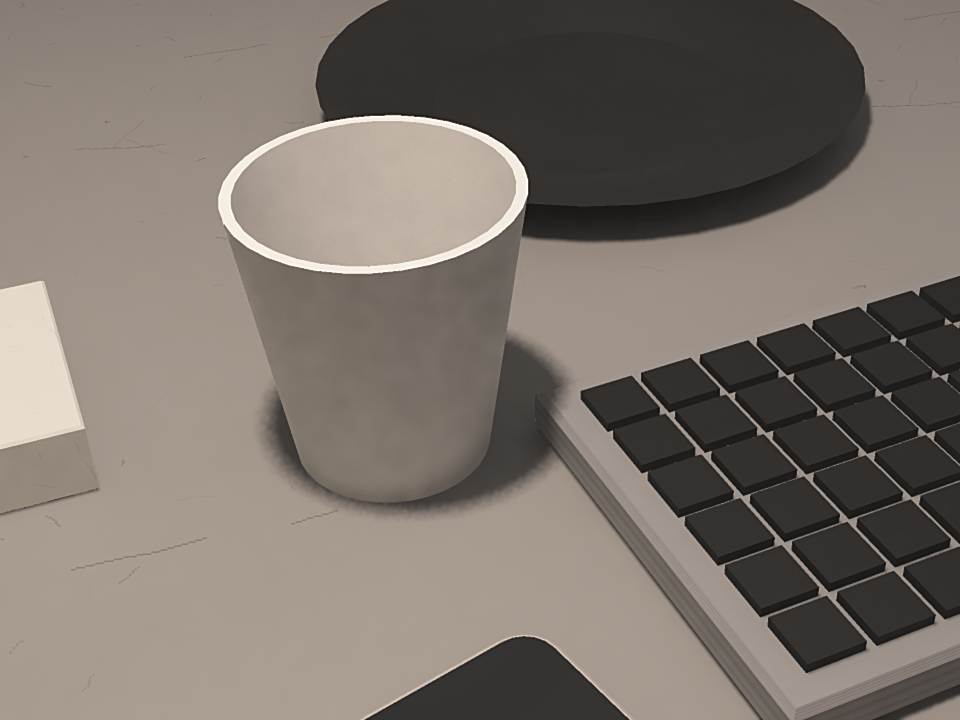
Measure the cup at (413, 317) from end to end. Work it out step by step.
True size ≈ 10.3 cm
Endpoints: (348, 118), (465, 477)
Size in pixels = √((465 - 348)² + (477 - 118)²) = 378 px
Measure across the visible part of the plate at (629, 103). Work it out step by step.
True size ≈ 19.7 cm
Endpoints: (319, 103), (860, 103)
Size in pixels = 860 - 319 = 541 px
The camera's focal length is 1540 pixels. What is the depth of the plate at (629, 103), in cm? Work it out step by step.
Distance = focal length · true size / size in pixels = 1540 · 19.7 / 541 = 56.1 cm
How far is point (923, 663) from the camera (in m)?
0.348
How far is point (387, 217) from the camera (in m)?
0.432
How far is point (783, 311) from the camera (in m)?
0.483
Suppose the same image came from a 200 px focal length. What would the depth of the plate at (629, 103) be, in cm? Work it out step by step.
Distance = focal length · true size / size in pixels = 200 · 19.7 / 541 = 7.3 cm
